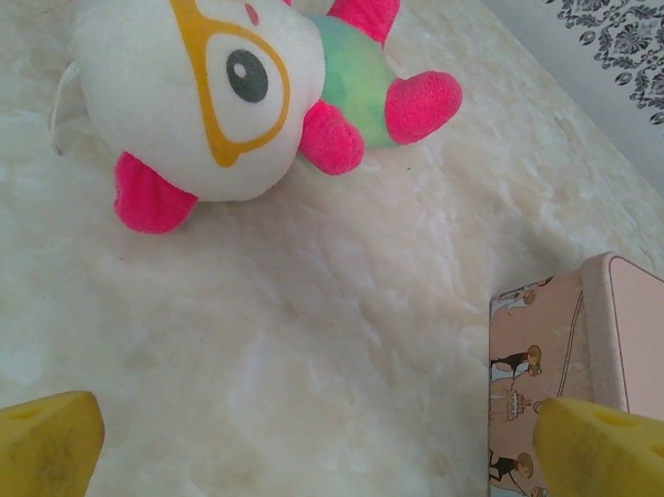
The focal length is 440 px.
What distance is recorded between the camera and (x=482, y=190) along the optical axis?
35.8 centimetres

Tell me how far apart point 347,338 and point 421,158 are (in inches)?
6.29

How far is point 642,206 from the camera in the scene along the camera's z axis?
48.9cm

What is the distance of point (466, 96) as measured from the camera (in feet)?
1.303

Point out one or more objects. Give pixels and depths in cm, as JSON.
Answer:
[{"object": "plush owl", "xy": [190, 89], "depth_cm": 16.9}]

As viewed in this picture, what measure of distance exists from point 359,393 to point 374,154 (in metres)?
0.164

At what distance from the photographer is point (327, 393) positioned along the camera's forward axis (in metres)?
0.228

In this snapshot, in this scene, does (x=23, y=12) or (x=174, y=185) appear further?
(x=23, y=12)

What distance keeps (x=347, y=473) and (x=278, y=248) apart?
0.405ft

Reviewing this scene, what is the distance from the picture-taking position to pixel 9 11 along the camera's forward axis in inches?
8.60

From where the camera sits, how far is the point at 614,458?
7.2 cm

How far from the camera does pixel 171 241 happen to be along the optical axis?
21.6cm

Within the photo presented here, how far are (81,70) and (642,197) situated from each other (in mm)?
553

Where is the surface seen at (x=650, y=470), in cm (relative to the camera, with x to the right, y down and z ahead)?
(4.7, 3.3, 6.5)

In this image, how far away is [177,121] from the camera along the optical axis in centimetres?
17.1

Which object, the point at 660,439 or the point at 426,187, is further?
the point at 426,187

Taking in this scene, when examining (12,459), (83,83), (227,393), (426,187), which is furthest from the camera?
(426,187)

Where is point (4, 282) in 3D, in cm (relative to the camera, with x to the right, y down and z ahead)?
(-13.7, 1.4, 17.5)
